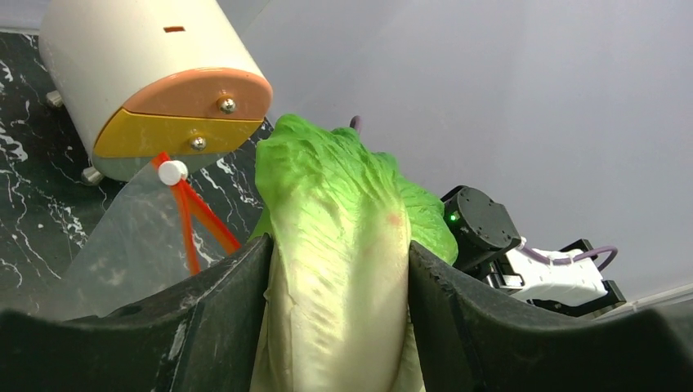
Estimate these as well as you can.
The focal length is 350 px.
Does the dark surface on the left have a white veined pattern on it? Yes, the dark surface has white marble-like veins.
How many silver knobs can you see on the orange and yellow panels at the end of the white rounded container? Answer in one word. Two
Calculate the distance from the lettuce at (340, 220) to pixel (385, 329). ~4.2cm
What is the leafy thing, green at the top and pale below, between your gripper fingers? A head of lettuce
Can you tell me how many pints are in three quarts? There are six pints in three quarts.
